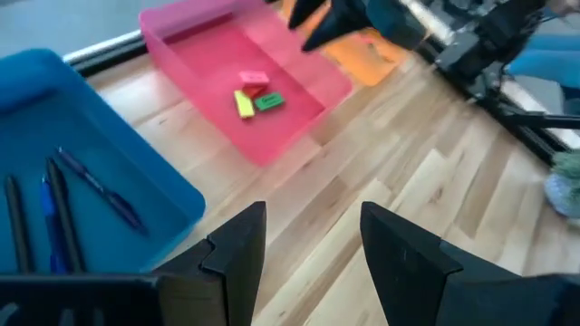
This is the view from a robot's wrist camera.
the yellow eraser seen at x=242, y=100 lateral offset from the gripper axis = left: 8.5 centimeters
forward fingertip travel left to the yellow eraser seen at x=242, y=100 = 34.6 centimeters
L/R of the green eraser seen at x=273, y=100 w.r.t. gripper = left
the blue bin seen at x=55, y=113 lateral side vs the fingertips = left
